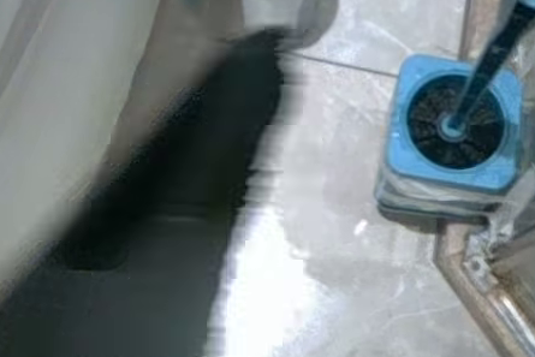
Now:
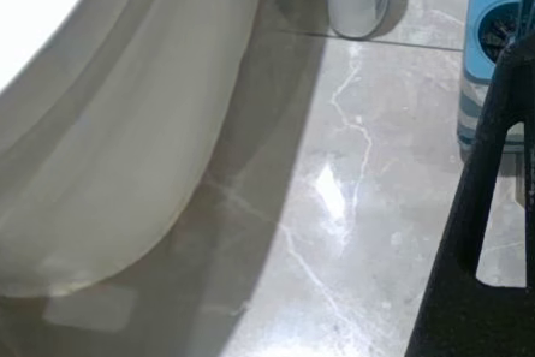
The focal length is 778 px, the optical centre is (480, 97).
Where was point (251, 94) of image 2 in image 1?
[146, 111]
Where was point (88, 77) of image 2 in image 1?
out of view
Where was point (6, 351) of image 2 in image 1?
out of view
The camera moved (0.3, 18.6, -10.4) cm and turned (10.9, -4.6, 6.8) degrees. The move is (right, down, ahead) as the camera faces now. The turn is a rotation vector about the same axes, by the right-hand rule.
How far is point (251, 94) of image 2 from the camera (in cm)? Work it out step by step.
Match in image 1: (146, 111)
Lens distortion: small
Corrected for the turn = (146, 111) rotated by (-10.9, 4.6, -6.8) degrees = (223, 294)
Shift in y = 294 - 94 = 200 px
Pixels from centre = 294 - 97 = 197 px
Depth = (focal length * move down - pixels from centre * move ahead) / shift = (778 * 18.6 - 197 * (-10.4)) / 200 = (14470.8 - (-2048.8)) / 200 = 16519.6 / 200 = 82.6 cm
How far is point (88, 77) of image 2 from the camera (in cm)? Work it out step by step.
Match in image 1: out of view, so can't triangulate
Depth by eye ≈ 45.6 cm
